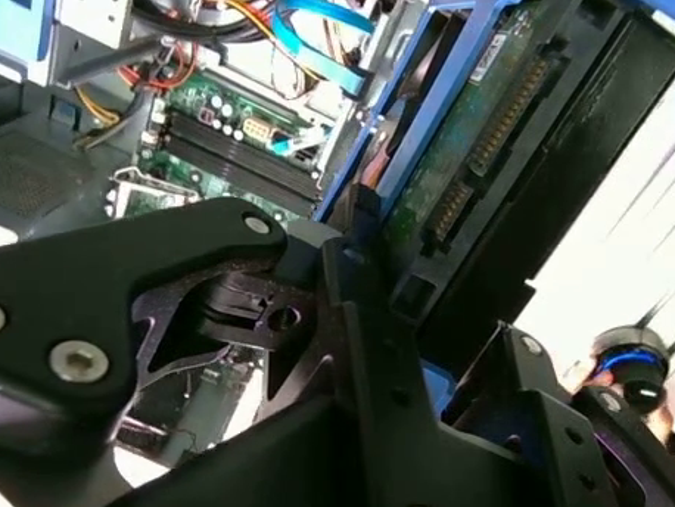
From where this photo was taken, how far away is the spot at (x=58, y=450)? 6.7 centimeters
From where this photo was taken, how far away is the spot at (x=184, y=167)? 48.8 centimeters
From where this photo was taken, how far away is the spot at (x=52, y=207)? 41.0 centimeters
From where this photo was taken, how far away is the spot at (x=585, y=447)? 9.0 centimeters
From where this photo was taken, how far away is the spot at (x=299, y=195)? 47.5 centimeters
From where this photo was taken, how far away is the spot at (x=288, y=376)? 11.0 centimeters
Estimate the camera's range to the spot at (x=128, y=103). 47.8 centimeters
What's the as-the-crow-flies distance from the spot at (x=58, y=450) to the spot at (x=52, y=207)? 38.3 centimeters
